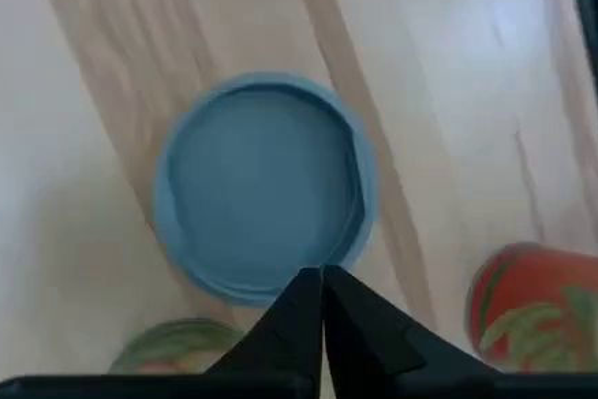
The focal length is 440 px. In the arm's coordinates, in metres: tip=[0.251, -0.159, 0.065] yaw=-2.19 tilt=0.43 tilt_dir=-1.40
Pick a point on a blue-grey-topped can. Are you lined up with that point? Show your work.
Blue-grey-topped can: at (262, 185)
Spot straight below the gripper: (252, 250)
Offset right in the picture ≈ 0.004 m
Offset up in the picture ≈ 0.025 m
Picture right, in the arm's axes = (cos(yaw), sin(yaw)) = (cos(-2.19), sin(-2.19)) = (-0.580, -0.814)
Picture up, in the arm's axes = (-sin(yaw), cos(yaw)) = (0.814, -0.580)
Move = offset right · picture right + offset up · picture up = 0.004 · (-0.580, -0.814) + 0.025 · (0.814, -0.580) = (0.018, -0.018) m
Target = tip + move = (0.251, -0.159) + (0.018, -0.018) = (0.269, -0.177) m
Length of the move = √(0.018² + (-0.018)²) = 0.025 m
Lined up (within 0.02 m)? 0.025 ≥ 0.02, so no
